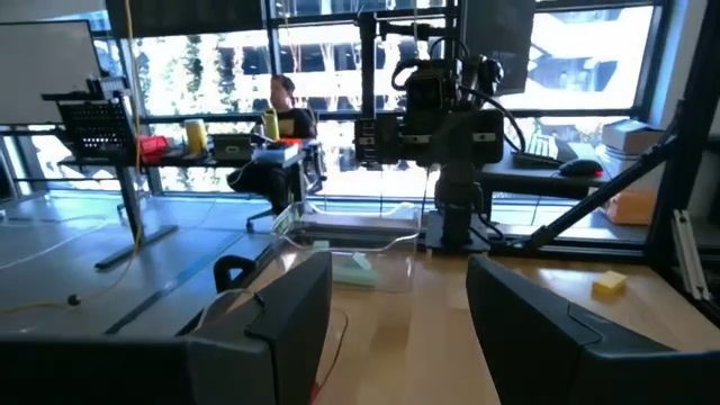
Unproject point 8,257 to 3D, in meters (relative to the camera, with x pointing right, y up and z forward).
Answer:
(-2.688, -0.389, 2.731)

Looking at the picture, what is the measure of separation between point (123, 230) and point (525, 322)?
378.3 centimetres

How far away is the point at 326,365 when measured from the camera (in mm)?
468

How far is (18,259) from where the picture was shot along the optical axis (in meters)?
2.687

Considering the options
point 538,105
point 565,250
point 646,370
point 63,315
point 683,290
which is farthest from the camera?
point 538,105

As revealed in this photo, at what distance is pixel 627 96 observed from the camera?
3038mm

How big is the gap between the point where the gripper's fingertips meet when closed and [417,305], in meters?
0.505

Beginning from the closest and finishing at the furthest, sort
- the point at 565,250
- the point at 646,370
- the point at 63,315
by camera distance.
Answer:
the point at 646,370 → the point at 565,250 → the point at 63,315

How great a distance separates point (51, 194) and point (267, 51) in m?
2.820

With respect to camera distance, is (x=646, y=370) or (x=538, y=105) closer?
(x=646, y=370)

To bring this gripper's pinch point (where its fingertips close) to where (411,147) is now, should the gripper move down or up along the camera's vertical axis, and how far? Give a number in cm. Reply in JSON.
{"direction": "up", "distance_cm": 9.4}

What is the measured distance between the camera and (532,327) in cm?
6.9

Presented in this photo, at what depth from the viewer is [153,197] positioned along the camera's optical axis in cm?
393.0

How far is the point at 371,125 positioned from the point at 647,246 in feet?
1.979

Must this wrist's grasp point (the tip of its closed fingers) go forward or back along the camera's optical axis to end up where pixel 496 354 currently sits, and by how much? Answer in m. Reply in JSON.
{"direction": "back", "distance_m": 0.025}

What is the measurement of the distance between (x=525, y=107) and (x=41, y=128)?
4601 millimetres

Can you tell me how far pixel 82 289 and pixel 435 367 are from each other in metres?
2.609

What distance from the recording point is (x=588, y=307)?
569 millimetres

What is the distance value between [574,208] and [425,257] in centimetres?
29.7

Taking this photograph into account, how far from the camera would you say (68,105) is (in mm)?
2058

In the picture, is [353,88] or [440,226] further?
[353,88]

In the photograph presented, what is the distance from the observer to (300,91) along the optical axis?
3372 millimetres

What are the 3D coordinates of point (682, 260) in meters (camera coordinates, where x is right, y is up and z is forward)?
(0.554, -0.095, 0.625)

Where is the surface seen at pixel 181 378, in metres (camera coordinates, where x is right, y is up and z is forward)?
(-0.018, -0.017, 0.036)

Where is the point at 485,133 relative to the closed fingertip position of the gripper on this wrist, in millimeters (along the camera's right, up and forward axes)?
(138, 107, 332)

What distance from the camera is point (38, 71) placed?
10.693ft

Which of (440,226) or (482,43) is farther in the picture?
(482,43)
